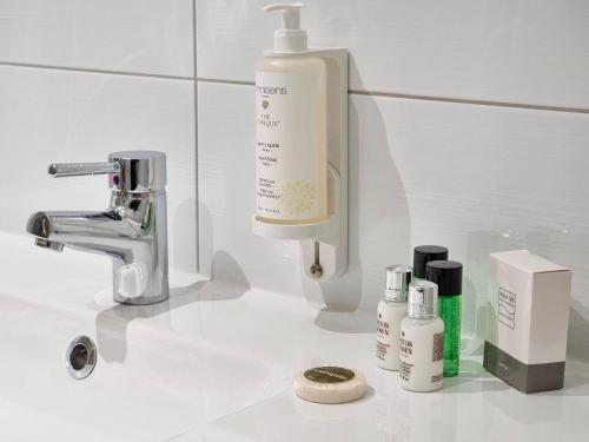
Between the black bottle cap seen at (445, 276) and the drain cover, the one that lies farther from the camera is the drain cover.
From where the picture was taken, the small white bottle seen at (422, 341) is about 1100 millimeters away.
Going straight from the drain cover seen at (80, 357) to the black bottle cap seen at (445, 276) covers 347 millimeters.
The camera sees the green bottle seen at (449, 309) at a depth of 1131 millimeters.
